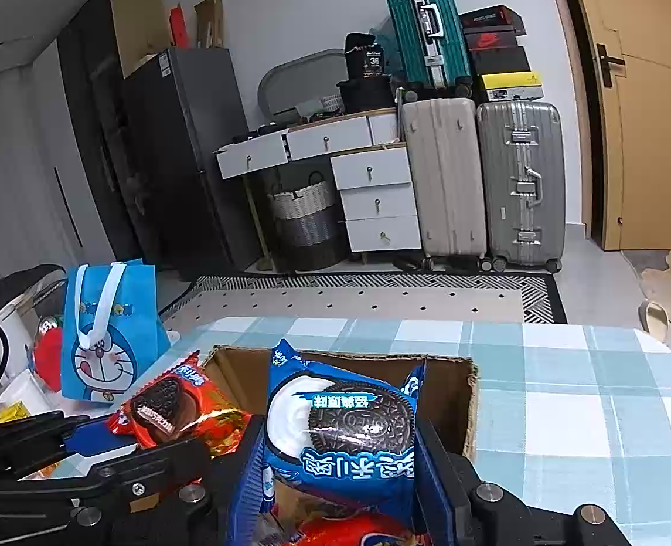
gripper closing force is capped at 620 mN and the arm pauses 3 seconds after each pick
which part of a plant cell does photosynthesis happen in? the chloroplast
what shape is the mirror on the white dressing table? rounded, like a wide oval
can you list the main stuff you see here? there's a gripper holding a blue snack packet, a cardboard box, red snack packs, a blue gift bag, a checked tablecloth, suitcases, a white dressing table, a basket, a rug, stacked boxes and a door.
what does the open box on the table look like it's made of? brown cardboard
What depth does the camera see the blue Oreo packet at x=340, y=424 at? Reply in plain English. The depth is 0.10 m.
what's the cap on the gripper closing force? 620 mN
